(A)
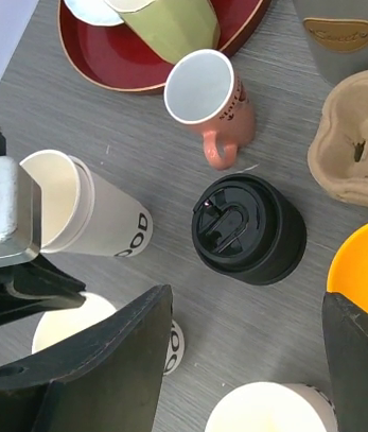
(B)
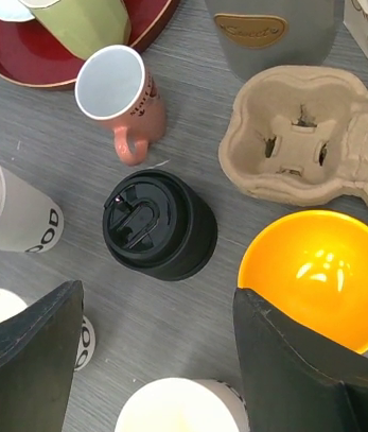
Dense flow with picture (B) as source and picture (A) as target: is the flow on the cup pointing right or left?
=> right
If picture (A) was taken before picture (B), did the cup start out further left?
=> no
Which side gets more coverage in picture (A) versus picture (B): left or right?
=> left
